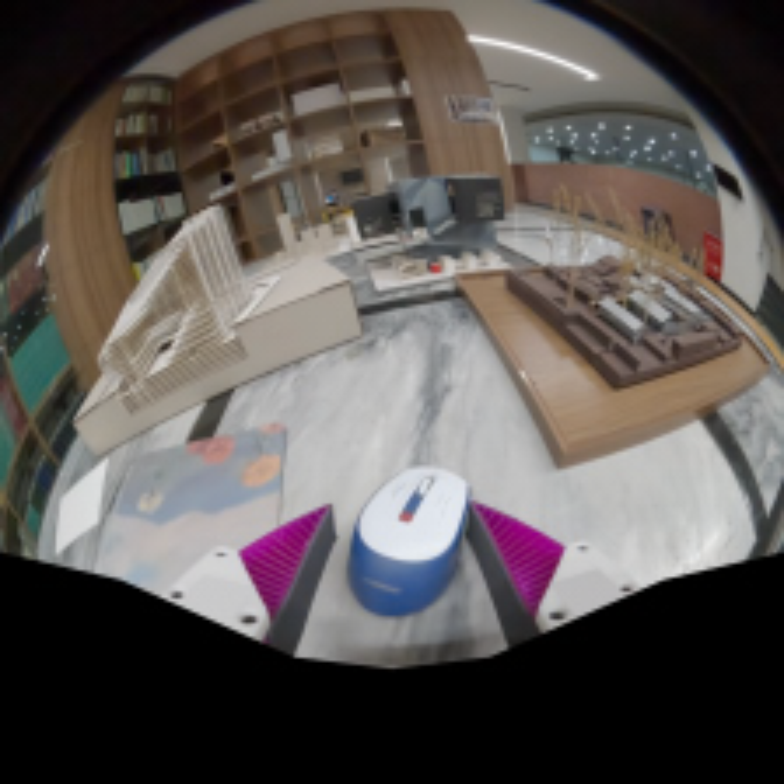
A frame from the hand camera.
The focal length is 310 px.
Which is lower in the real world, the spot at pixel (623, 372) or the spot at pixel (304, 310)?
the spot at pixel (623, 372)
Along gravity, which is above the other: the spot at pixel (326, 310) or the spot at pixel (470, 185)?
the spot at pixel (470, 185)
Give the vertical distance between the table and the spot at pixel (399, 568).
approximately 57 mm
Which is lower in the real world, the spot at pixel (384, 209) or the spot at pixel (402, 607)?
the spot at pixel (402, 607)
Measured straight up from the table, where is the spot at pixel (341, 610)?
approximately 0 mm
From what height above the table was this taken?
approximately 199 mm
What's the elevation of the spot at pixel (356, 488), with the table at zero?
approximately 0 mm
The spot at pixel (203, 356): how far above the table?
approximately 63 mm
